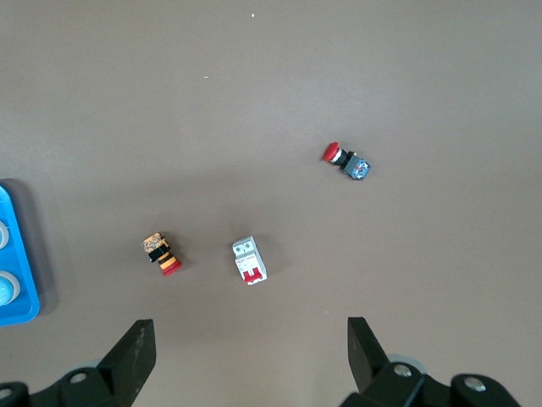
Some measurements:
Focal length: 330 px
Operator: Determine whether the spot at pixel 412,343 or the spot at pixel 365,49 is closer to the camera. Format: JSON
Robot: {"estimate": "spot at pixel 365,49"}
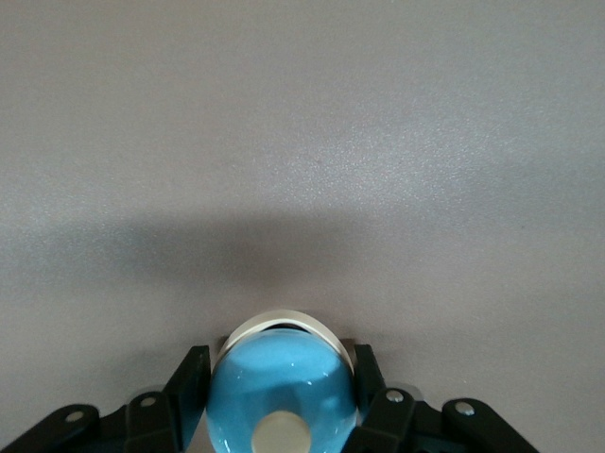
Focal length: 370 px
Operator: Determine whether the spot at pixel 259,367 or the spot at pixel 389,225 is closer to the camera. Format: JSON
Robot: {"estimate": "spot at pixel 259,367"}
